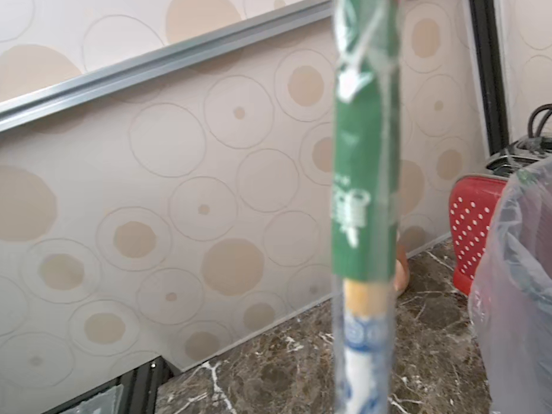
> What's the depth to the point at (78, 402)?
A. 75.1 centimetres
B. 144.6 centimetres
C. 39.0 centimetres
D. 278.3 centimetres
A. 75.1 centimetres
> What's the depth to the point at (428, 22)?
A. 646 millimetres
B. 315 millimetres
A. 646 millimetres
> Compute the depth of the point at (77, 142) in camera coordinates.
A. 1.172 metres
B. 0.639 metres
B. 0.639 metres
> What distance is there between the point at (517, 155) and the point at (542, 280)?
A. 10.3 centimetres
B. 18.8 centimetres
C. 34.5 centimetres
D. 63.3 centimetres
C. 34.5 centimetres
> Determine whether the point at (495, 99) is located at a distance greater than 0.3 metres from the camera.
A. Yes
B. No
A. Yes
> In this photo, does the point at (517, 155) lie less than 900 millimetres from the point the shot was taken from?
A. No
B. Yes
B. Yes
